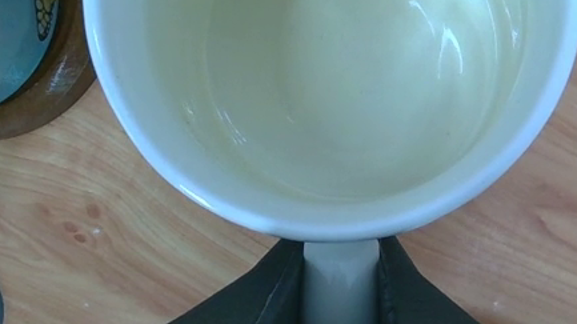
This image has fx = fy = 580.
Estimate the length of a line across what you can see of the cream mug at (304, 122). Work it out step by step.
Real size ≈ 7.7 cm
Edges: (120, 122), (545, 122)
Size in pixels = 545 − 120 = 425 px
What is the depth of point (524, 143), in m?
0.100
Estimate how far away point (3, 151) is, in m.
0.207
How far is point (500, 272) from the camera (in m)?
0.201
